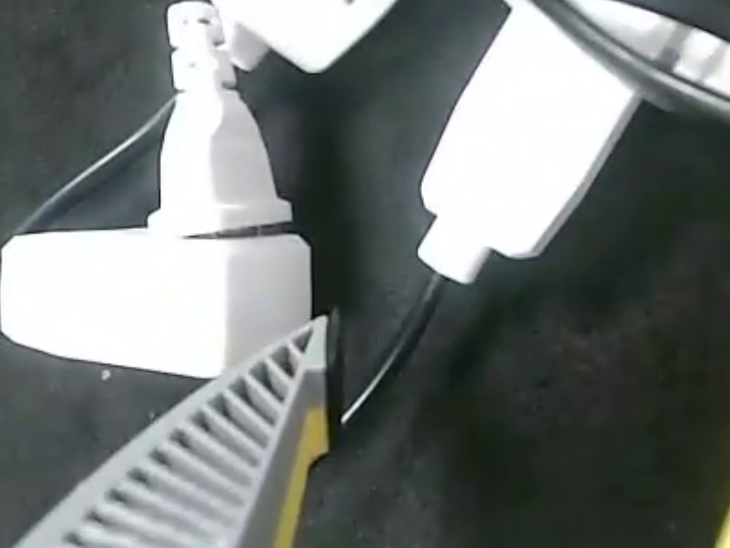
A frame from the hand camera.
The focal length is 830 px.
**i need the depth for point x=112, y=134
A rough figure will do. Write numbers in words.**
seventeen centimetres

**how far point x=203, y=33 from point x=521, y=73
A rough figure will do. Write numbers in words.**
five centimetres

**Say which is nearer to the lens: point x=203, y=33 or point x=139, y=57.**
point x=203, y=33

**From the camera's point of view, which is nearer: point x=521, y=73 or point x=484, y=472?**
point x=521, y=73

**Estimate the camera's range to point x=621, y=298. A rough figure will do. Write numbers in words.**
thirteen centimetres

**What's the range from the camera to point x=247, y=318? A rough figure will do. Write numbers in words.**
thirteen centimetres

